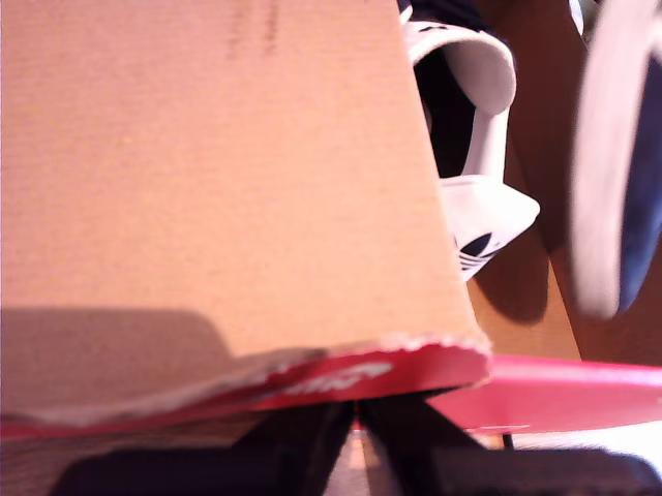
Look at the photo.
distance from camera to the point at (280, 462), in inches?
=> 2.3 inches
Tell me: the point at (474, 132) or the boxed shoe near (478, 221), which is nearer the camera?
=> the boxed shoe near (478, 221)
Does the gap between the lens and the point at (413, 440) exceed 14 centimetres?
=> no
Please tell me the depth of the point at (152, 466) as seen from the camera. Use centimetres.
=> 5.6 centimetres
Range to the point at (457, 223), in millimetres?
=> 166 millimetres
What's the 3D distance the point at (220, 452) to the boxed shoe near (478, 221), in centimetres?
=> 13.1 centimetres
